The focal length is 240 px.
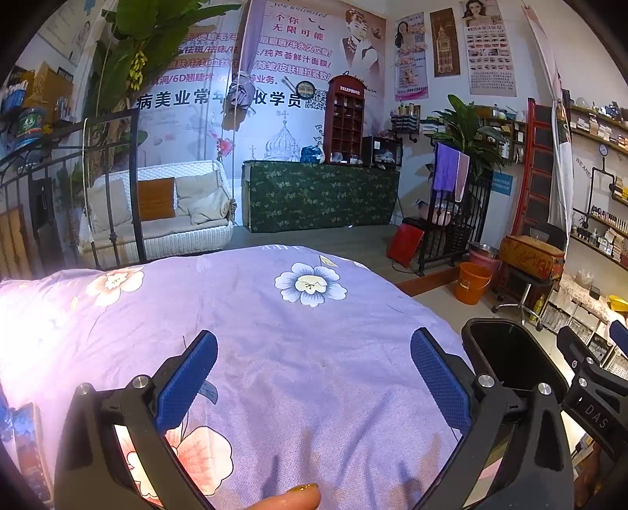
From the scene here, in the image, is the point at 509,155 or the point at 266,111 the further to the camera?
the point at 266,111

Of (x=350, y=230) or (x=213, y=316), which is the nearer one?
(x=213, y=316)

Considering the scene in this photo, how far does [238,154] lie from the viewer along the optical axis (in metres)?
2.330

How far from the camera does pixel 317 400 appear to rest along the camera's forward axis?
23.0 centimetres

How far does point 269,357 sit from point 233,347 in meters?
0.055

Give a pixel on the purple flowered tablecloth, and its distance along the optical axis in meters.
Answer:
(275, 334), 0.345 meters

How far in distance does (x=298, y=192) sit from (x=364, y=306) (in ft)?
6.950

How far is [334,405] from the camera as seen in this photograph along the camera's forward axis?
0.225 metres

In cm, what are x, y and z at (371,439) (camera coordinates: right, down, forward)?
(5.3, 16.9, 18.2)

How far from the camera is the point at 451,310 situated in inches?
59.04

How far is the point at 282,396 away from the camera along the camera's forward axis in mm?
235

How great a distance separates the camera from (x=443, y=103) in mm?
2026

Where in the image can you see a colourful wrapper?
(24,432)

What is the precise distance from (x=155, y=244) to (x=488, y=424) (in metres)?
1.502

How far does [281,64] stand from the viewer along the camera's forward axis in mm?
2058

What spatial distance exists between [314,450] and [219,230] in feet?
4.448

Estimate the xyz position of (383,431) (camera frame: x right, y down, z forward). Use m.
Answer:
(0.067, 0.166, 0.190)

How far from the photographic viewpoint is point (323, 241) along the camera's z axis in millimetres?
2227
